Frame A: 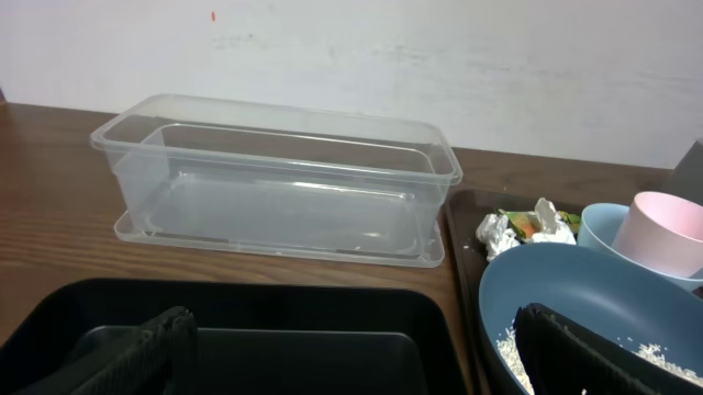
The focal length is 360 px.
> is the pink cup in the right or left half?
Right.
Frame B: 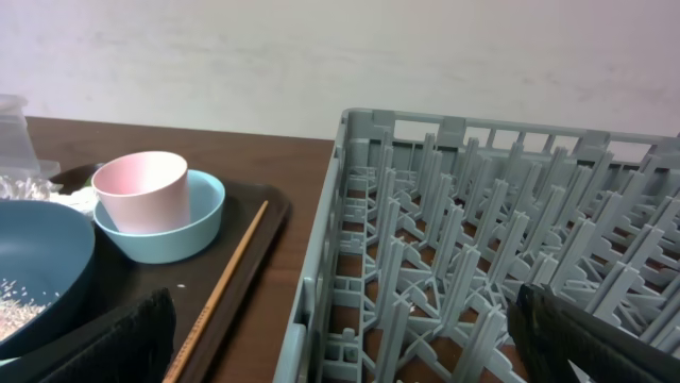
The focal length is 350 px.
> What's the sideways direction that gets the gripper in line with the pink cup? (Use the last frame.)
Left.
